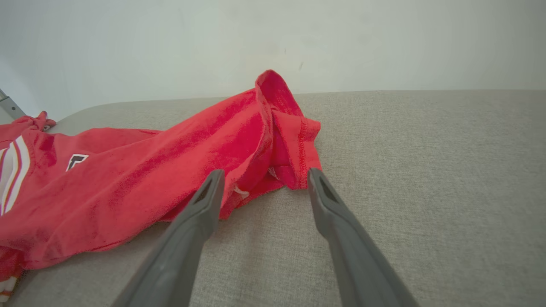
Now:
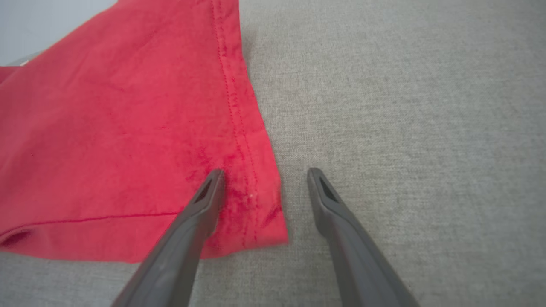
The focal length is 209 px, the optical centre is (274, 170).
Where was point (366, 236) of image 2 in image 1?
on the gripper
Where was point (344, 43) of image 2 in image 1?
[466, 203]
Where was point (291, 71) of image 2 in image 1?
[415, 229]
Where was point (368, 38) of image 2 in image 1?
[492, 203]
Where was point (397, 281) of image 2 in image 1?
on the gripper
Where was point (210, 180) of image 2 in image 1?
on the gripper
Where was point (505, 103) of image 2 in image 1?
out of view
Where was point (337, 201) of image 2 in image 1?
on the gripper
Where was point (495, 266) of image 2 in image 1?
out of view
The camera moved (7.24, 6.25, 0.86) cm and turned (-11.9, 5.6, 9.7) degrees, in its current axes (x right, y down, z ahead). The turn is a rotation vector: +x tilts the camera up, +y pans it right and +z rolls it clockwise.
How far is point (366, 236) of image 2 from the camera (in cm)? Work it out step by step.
Same point in image 1: it moves with the camera, so can't triangulate
Depth ≈ 7.0 cm
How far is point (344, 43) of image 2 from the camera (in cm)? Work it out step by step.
Same point in image 1: (466, 203)
Lens distortion: small
Without the rotation = (466, 203) rotated by (11.9, -5.6, -9.7) degrees = (431, 130)
Disparity in x = 431 - 344 = 87 px
Pixels from centre = 431 - 274 = 157 px
Depth = (focal length · move right - pixels from centre · move ahead) / disparity = (209 · 7.24 - 157 · 0.86) / 87 = (1513.16 - 135.02) / 87 = 1378.14 / 87 = 15.8 cm
